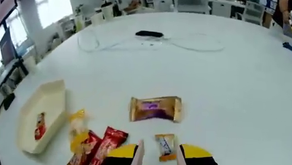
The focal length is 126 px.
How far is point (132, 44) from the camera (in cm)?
40.7
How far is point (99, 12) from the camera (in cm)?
278.0
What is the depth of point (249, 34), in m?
0.455
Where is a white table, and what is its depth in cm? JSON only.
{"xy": [246, 88], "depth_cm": 22.1}
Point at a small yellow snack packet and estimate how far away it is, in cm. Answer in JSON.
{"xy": [165, 145], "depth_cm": 16.0}
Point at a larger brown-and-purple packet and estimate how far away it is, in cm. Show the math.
Position in the image: (156, 109)
Endpoints: (129, 109), (181, 109)
Size in pixels = 181 - 129 = 52 px
Physical size: about 8.5 cm
Distance from the camera = focal length * physical size / size in pixels = 126 * 8.5 / 52 = 20.6 cm
